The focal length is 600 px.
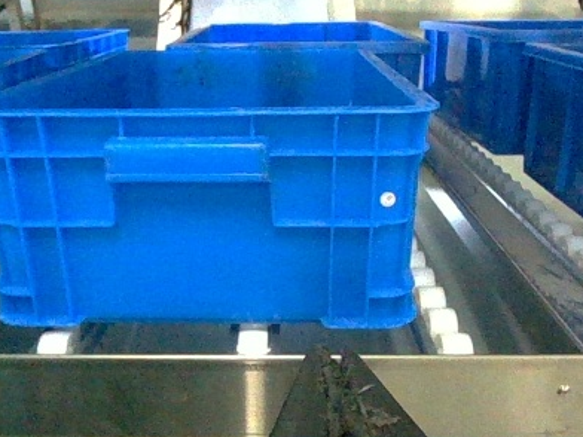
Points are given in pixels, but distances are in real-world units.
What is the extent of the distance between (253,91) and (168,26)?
2.448 ft

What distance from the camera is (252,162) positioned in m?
0.372

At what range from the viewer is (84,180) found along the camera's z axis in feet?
1.286

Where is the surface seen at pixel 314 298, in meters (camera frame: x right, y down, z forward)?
(0.016, 0.057, 0.429)

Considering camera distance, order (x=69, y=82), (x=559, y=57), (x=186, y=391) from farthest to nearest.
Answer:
(x=559, y=57) → (x=69, y=82) → (x=186, y=391)

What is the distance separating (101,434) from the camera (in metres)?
0.389

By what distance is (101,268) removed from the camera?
1.376 feet

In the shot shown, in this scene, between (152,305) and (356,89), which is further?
(356,89)

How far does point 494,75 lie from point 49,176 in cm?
68.6

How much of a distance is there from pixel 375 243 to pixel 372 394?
332 millimetres

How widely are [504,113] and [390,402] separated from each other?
33.48 inches

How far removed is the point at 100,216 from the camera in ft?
1.323

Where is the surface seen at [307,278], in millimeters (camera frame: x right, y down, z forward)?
(10, 43, 423)

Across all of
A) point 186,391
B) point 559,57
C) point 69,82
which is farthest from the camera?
point 559,57

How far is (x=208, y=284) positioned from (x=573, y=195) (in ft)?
1.537

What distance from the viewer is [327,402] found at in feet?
0.271

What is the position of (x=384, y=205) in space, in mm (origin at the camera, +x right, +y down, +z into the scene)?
(61, -8, 403)

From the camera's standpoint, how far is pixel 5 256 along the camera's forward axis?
42.2cm

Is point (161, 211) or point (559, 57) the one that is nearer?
point (161, 211)

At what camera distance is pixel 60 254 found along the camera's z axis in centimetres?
41.3

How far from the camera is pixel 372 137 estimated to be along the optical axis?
1.256 ft

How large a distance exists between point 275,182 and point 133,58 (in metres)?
0.462
